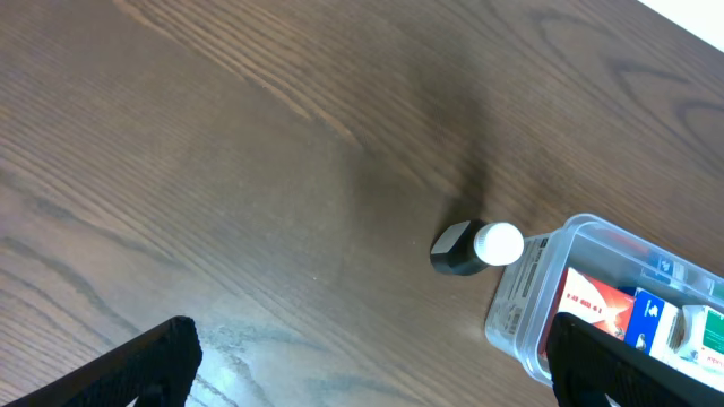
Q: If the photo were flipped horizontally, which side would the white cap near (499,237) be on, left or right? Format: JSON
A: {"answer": "left"}
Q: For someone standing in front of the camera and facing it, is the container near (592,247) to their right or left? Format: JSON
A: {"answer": "left"}
